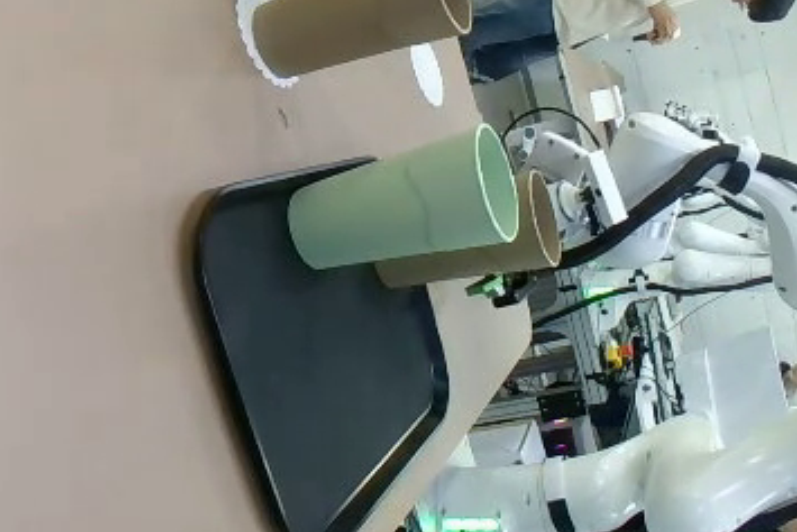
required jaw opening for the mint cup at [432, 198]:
7.0 cm
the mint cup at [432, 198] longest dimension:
17.1 cm
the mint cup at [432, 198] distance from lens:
55.3 cm
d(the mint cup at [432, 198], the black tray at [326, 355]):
15.6 cm
